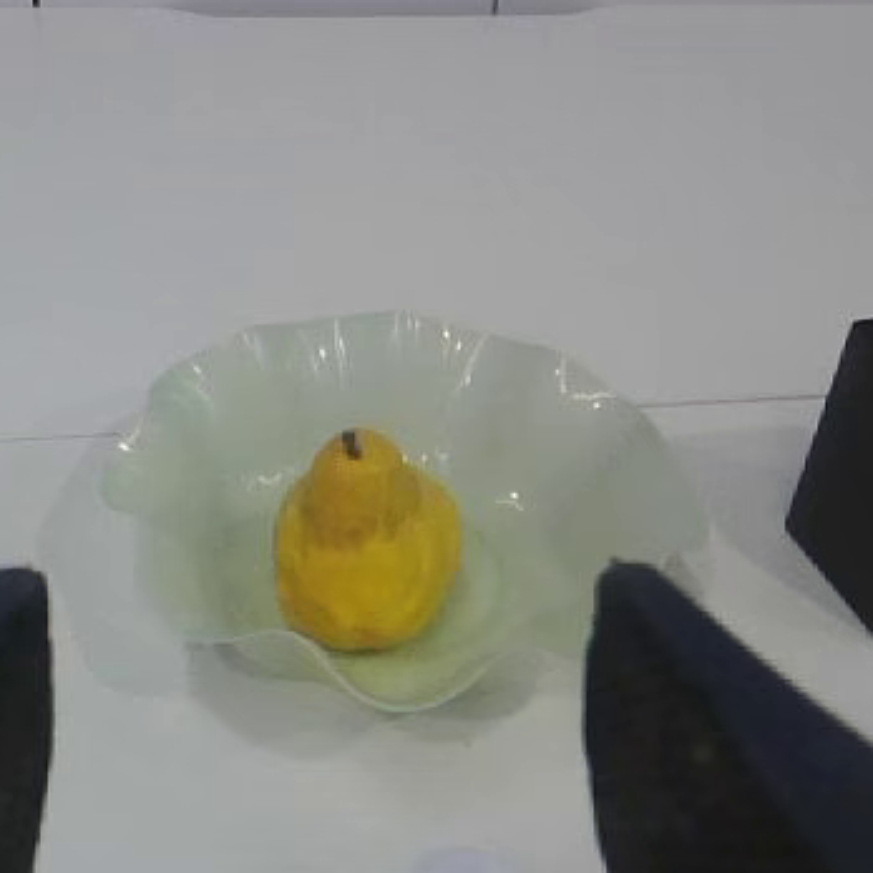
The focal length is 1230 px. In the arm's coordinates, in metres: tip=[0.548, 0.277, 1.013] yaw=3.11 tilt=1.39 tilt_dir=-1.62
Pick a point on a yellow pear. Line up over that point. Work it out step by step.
Yellow pear: pixel (371, 532)
Spot straight below the gripper: below the picture
Gap right in the picture ≈ 0.039 m
Gap up in the picture ≈ 0.236 m
Picture right, in the arm's axes = (cos(yaw), sin(yaw)) = (cos(3.11), sin(3.11)) = (-1.000, 0.032)
Picture up, in the arm's axes = (-sin(yaw), cos(yaw)) = (-0.032, -1.000)
Move = gap right × picture right + gap up × picture up = 0.039 × (-1.000, 0.032) + 0.236 × (-0.032, -1.000) = (-0.047, -0.235) m
Target = tip + move = (0.548, 0.277) + (-0.047, -0.235) = (0.501, 0.042) m
Length of the move = √((-0.047)² + (-0.235)²) = 0.240 m
Lined up before the move (within 0.02 m)? 0.240 ≥ 0.02, so no
